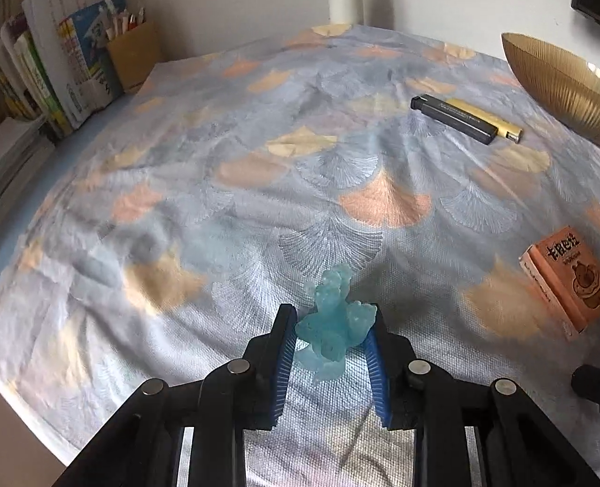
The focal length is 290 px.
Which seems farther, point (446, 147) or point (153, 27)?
point (153, 27)

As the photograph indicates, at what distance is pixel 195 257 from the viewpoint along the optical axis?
0.158m

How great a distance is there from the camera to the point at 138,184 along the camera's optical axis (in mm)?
213

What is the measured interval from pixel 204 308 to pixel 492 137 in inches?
9.62

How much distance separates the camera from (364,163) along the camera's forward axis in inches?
7.35

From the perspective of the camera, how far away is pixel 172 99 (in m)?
0.325

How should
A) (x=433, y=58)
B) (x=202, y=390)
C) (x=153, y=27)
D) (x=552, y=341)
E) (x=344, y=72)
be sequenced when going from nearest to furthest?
(x=202, y=390) → (x=552, y=341) → (x=344, y=72) → (x=433, y=58) → (x=153, y=27)

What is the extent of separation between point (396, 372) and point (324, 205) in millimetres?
113

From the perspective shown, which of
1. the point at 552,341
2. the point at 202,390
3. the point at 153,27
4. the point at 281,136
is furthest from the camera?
the point at 153,27

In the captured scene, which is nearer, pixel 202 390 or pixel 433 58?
pixel 202 390

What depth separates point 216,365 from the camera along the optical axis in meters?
0.118

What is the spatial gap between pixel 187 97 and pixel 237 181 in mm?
216

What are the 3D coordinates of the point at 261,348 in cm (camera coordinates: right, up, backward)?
(-1.3, -3.4, -8.9)

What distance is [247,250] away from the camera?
0.155 meters

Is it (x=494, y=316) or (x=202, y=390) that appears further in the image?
(x=494, y=316)

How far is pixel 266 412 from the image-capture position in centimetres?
6.8

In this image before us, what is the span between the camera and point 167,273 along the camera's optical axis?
0.501 ft

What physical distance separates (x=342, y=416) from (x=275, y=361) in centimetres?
4.4

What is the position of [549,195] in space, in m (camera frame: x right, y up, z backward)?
(0.179, 0.034, -0.148)

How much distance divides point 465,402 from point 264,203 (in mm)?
150

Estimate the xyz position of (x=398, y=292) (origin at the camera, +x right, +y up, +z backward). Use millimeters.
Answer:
(46, -23, -129)

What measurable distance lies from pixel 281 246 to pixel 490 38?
0.479 metres

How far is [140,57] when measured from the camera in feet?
1.205
